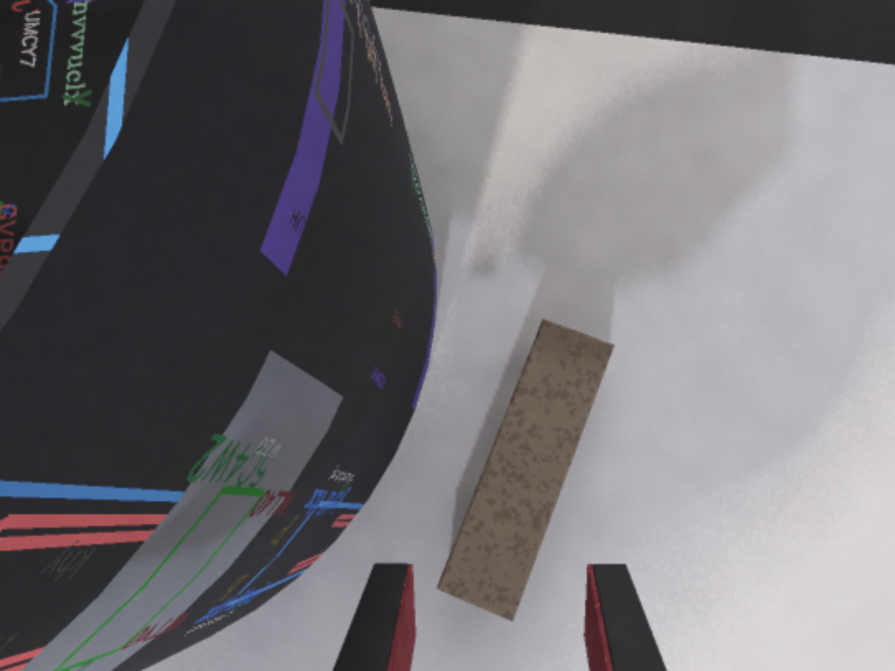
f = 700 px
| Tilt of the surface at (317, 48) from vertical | 0° |
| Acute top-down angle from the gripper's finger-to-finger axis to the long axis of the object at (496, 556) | 68° |
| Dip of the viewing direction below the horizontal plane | 74° |
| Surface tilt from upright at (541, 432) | 90° |
